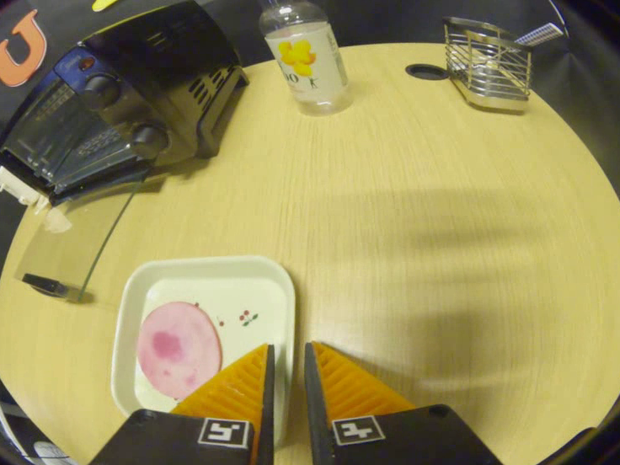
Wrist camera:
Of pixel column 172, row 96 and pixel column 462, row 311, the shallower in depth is pixel column 462, row 311.
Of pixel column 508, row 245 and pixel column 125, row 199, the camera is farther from pixel column 125, row 199.
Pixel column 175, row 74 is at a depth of 19.1 cm.
